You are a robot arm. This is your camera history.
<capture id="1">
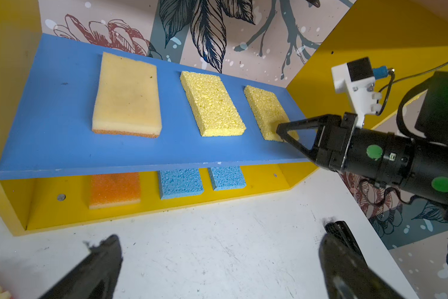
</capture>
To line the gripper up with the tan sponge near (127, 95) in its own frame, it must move 1.1 cm up.
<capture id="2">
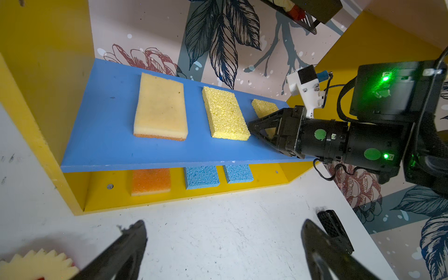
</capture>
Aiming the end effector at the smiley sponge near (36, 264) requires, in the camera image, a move down.
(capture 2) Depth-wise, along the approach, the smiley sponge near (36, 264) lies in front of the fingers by 4.3 cm.
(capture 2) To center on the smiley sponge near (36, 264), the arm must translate left.
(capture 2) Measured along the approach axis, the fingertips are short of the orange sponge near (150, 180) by 17.3 cm.
